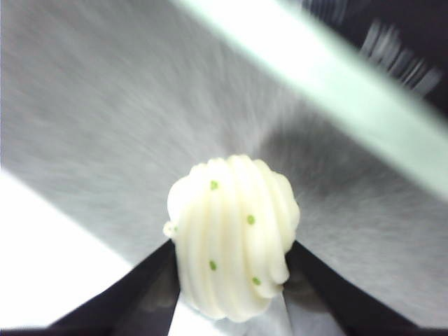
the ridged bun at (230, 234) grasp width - 1.7 in.
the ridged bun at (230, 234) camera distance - 3.9 in.
